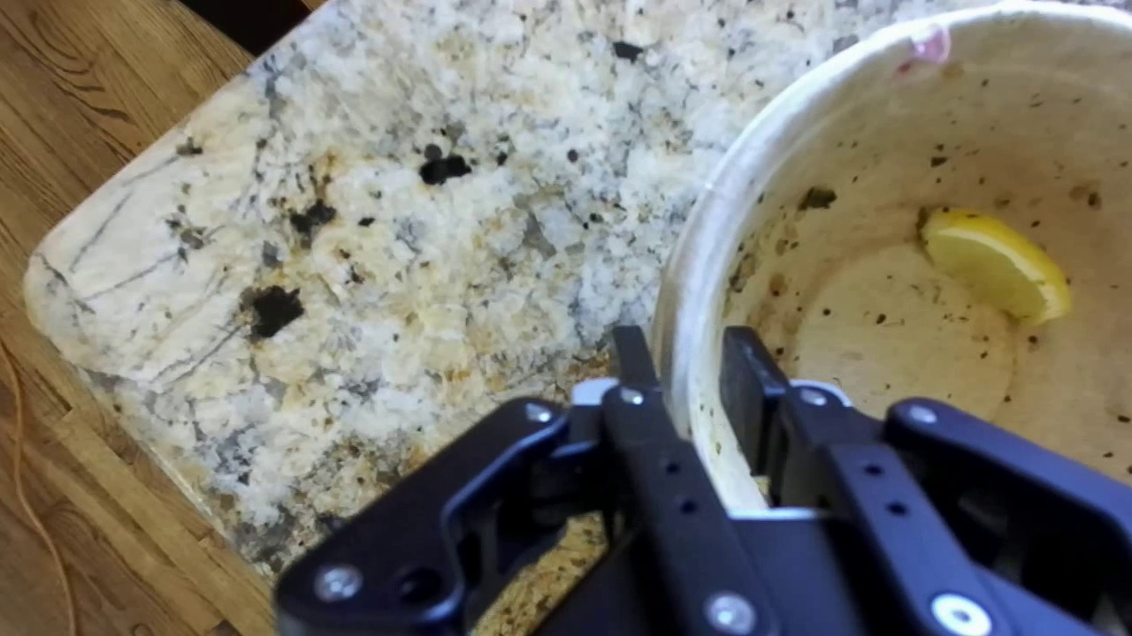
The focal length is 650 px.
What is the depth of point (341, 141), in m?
0.227
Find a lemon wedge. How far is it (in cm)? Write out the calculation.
Location: (995, 264)
Edge pixels: (926, 216), (1068, 311)
Size in the image = sqrt((1068 - 926)^2 + (311 - 216)^2) = 171 px
Real size: about 5.5 cm
Distance from the camera = focal length * real size / size in the image = 650 * 5.5 / 171 = 20.9 cm
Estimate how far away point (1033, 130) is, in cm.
18.0
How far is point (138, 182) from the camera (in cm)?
22.6
